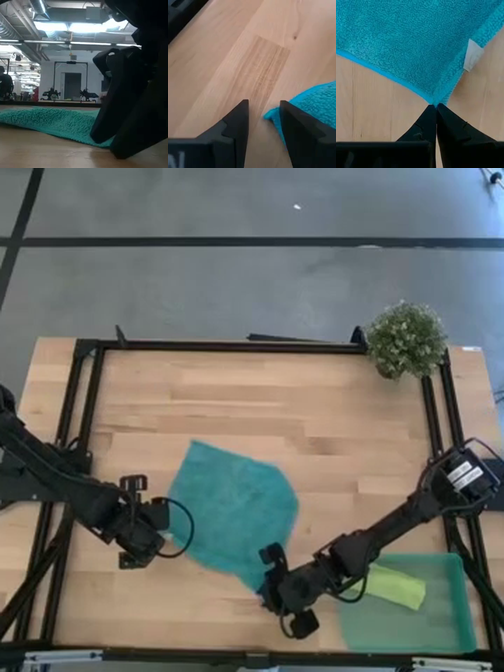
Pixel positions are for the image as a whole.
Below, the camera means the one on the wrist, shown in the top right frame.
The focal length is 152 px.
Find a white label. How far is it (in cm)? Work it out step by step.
Position in the image: (473, 54)
Endpoints: (471, 69), (476, 43)
Size in pixels = √((476 - 471)² + (69 - 43)²) = 26 px
Real size ≈ 2.3 cm
Distance from the camera = focal length · real size / size in pixels = 152 · 2.3 / 26 = 13.4 cm
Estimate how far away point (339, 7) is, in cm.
14.5
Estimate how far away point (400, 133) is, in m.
0.165
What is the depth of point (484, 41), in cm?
13.2
